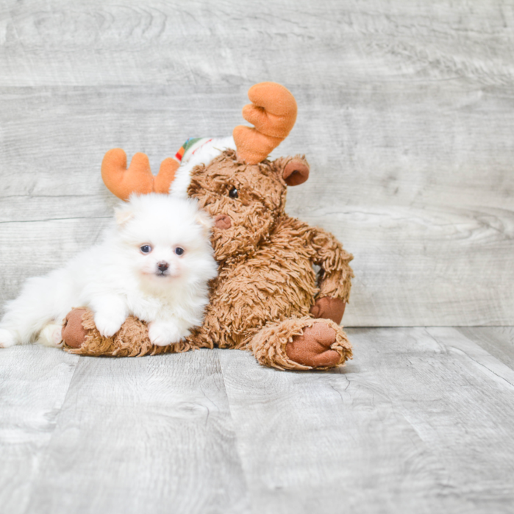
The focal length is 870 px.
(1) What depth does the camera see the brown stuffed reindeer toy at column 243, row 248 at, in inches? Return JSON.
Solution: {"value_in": 39.9}
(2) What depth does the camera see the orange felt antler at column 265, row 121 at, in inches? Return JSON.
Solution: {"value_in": 38.9}
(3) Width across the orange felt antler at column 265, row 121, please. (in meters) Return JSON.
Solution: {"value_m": 0.059}
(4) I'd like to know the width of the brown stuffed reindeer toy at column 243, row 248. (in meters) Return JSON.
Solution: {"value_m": 0.319}
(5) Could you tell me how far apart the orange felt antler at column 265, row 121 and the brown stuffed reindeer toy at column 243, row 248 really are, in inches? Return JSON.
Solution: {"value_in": 5.8}
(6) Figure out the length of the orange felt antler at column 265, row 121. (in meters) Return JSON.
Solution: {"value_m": 0.095}
